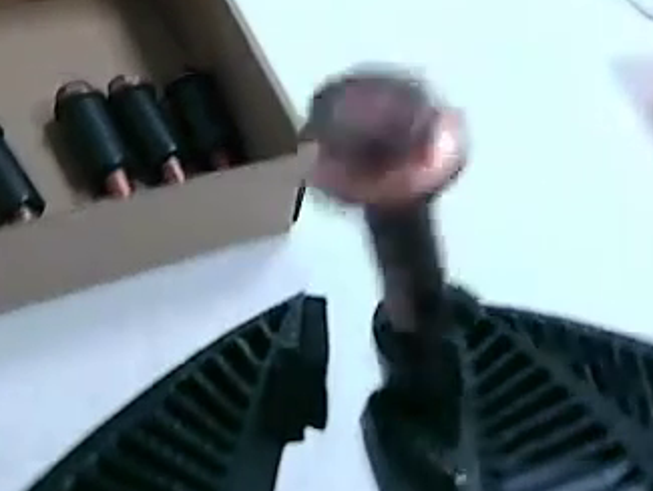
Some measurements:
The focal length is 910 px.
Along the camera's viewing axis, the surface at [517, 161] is 39.7cm out.
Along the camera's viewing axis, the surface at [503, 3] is 45.8cm out.
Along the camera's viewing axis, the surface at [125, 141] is 35.7cm out.
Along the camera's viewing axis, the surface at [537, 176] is 39.5cm out.
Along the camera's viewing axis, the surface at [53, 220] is 29.0cm out.
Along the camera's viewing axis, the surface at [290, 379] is 11.7cm out.
